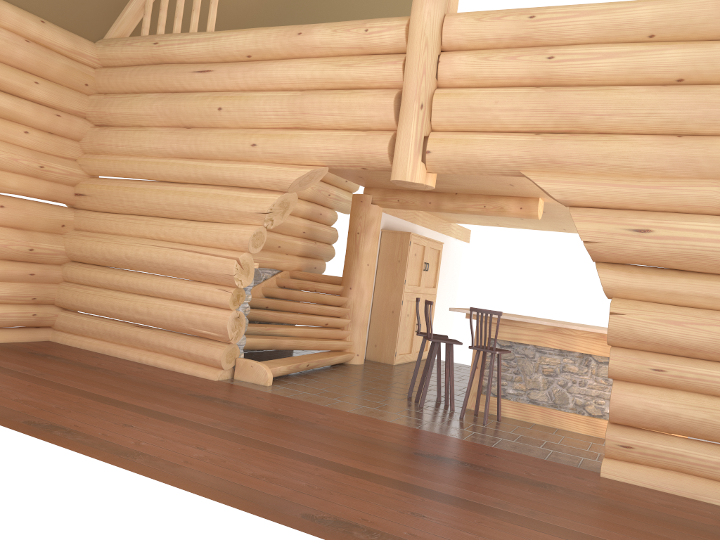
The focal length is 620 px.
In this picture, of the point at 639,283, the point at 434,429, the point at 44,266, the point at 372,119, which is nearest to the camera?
the point at 639,283

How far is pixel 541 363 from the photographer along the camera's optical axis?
25.3 feet

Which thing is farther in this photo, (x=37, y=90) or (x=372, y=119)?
(x=37, y=90)

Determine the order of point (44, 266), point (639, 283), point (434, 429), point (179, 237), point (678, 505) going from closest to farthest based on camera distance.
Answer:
point (678, 505)
point (639, 283)
point (434, 429)
point (179, 237)
point (44, 266)

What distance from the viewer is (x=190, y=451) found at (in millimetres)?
4836

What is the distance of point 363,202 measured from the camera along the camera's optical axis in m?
10.7

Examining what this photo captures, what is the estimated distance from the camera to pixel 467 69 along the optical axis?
6.62m

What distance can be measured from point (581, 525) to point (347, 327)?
6.58 m

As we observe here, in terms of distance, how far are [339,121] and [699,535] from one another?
17.4 feet

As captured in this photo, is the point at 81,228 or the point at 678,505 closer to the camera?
the point at 678,505

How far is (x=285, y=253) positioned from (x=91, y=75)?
410 centimetres

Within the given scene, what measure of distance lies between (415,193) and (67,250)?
17.7 feet

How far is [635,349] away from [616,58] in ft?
9.08

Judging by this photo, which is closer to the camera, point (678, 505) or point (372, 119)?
point (678, 505)

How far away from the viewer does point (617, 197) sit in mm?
5872

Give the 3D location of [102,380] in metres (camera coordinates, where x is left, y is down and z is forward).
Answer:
(2.87, 1.22, 6.93)

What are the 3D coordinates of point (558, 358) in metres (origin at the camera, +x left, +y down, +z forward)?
(-2.43, 1.09, 7.63)

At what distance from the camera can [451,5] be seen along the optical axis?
7.08 m

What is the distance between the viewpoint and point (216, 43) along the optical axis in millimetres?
8127

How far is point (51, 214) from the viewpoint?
887 centimetres

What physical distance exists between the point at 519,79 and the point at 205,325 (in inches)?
184

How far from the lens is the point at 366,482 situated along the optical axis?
15.3ft

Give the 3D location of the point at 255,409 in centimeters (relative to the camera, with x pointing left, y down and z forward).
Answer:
(109, 145, 649)
